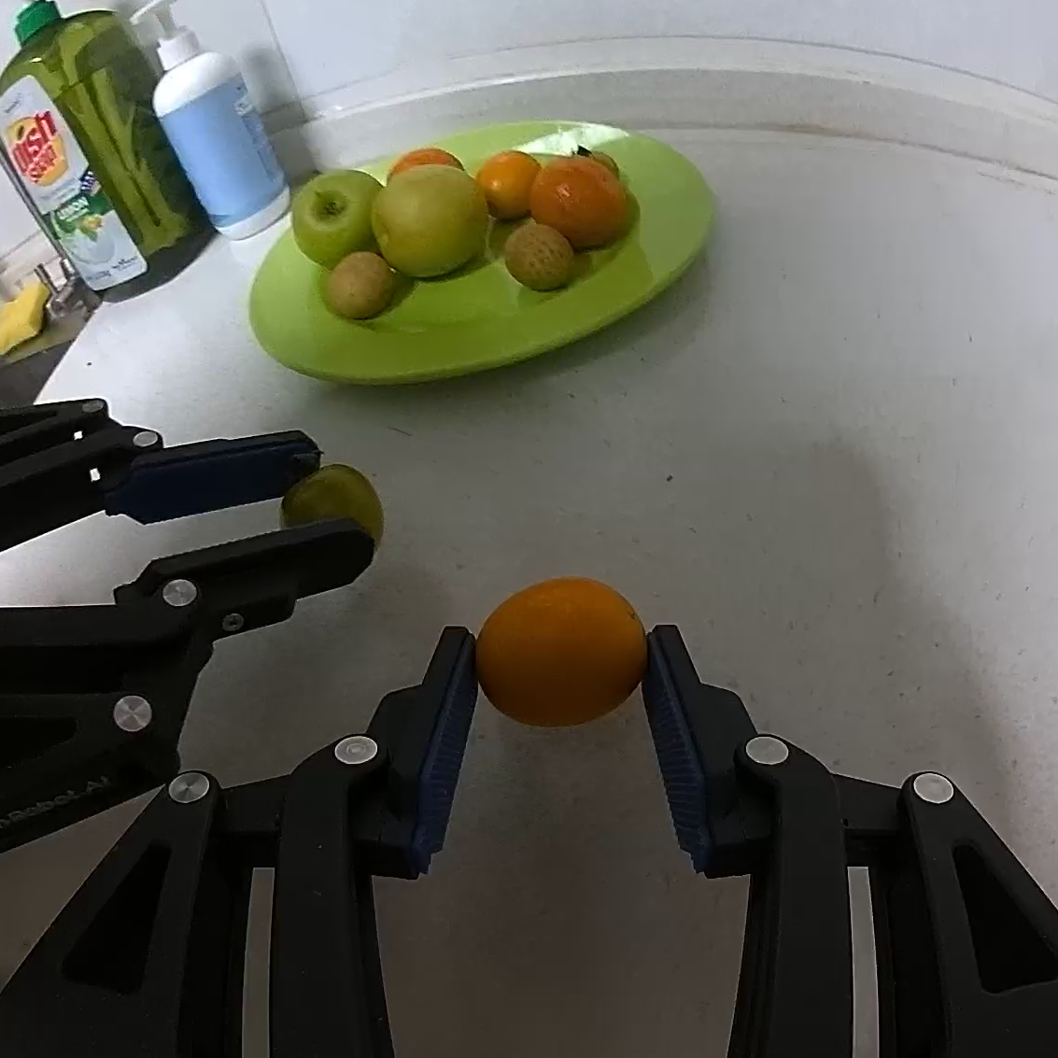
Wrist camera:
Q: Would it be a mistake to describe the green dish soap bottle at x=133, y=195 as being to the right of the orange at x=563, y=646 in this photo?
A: yes
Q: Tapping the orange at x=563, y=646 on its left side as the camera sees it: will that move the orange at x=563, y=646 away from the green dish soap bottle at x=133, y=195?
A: yes
